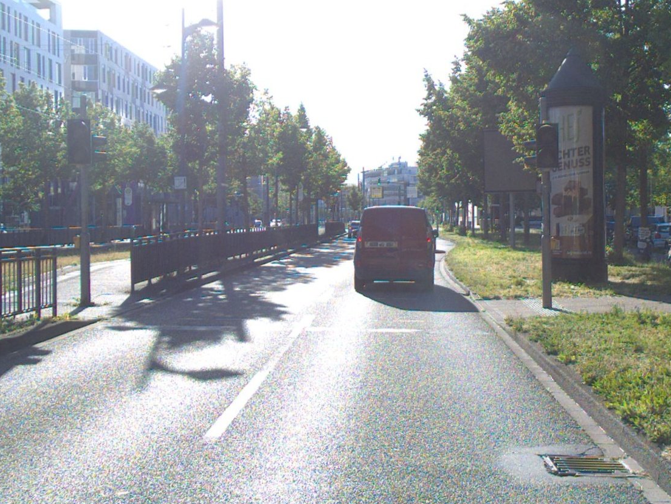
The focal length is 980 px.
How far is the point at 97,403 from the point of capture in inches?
345

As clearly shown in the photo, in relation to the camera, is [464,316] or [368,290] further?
[368,290]

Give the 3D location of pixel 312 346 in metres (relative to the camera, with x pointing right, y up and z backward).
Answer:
(-0.29, -1.14, -12.53)

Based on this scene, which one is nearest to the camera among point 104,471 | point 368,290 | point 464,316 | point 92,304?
point 104,471

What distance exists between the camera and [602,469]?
21.1 ft

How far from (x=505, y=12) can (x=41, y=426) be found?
22989 mm

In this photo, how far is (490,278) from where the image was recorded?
24.4 metres

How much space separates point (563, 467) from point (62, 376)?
224 inches

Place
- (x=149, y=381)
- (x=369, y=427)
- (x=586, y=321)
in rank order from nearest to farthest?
(x=369, y=427) → (x=149, y=381) → (x=586, y=321)

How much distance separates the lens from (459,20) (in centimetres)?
2956

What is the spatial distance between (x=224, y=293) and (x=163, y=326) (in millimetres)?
6890

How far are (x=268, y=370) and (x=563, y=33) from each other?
56.7 ft

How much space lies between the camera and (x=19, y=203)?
262ft

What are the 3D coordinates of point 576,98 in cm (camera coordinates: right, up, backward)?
(561, 341, -2246)

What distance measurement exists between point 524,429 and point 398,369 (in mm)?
3209

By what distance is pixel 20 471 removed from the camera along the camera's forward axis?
254 inches

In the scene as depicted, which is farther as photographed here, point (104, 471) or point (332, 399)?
point (332, 399)

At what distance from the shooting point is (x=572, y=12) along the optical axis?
2546cm

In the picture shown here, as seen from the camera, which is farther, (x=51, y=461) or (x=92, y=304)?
(x=92, y=304)

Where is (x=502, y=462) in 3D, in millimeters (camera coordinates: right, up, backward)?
(1136, -1361, -6650)

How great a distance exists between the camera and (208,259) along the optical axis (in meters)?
27.7

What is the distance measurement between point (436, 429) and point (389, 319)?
27.3 feet

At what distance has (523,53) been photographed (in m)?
26.2
